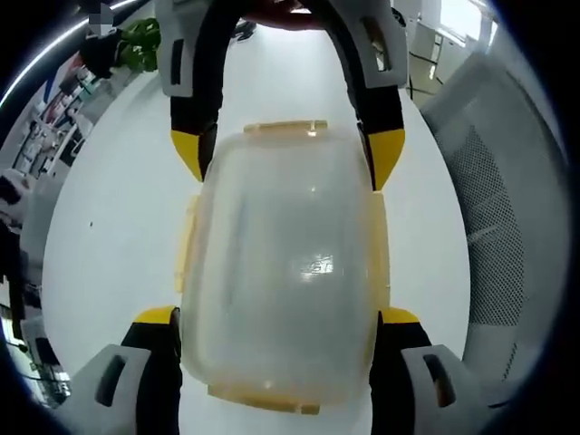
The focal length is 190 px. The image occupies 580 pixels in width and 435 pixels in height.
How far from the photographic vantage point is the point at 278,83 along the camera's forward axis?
275 millimetres

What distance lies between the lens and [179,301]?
0.170m

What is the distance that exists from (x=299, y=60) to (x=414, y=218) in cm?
38.9

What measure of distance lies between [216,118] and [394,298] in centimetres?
19.6

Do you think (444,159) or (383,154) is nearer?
(383,154)

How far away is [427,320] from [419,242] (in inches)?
3.07

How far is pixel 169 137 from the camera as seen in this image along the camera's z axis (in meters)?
0.273

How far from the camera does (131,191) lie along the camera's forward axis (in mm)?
247

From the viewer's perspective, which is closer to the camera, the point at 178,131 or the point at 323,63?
the point at 178,131

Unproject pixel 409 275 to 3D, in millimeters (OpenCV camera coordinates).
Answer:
(113, 51, 145)

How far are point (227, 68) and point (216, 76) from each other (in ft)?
1.376

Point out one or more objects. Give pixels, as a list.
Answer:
- container (283, 263)

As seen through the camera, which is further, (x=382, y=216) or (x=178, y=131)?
(x=382, y=216)

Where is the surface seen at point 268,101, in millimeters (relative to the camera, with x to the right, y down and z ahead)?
(-27, -185, 257)

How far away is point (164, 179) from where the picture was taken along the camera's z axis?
0.235 meters

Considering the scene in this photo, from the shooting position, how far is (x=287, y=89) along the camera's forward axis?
264 millimetres

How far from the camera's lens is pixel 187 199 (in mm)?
213

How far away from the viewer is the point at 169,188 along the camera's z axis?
0.741ft
